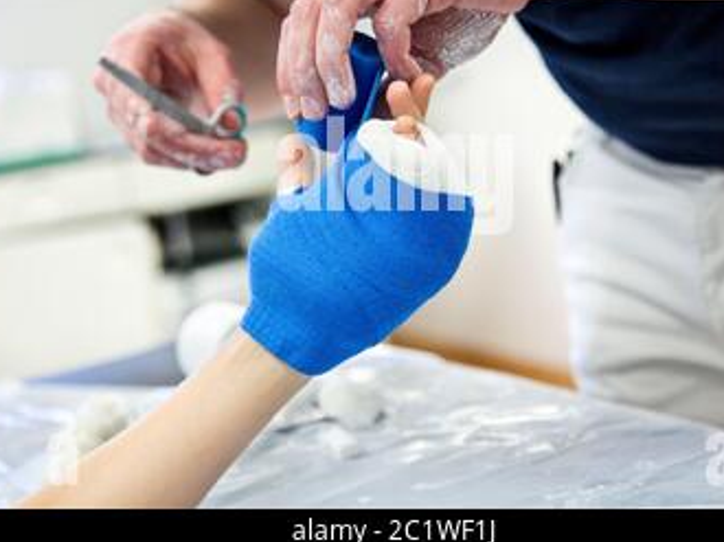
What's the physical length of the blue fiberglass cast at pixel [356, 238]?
Approximately 15.5 centimeters
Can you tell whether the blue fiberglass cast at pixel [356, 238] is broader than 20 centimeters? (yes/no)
No
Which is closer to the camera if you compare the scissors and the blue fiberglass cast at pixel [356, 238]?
The blue fiberglass cast
